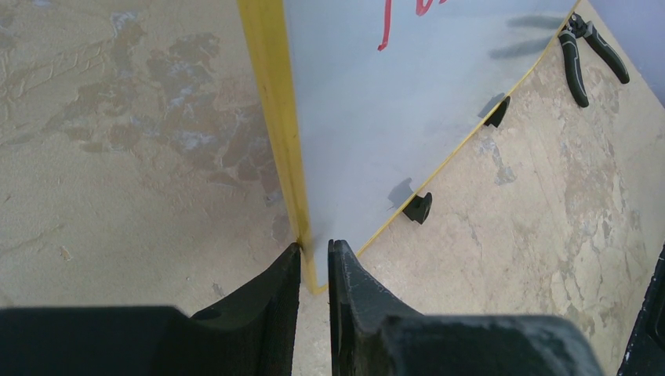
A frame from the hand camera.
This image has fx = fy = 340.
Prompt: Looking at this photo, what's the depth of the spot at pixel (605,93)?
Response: 18.3 inches.

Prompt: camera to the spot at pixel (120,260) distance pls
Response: 8.4 inches.

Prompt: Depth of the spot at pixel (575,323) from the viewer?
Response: 14.0 inches.

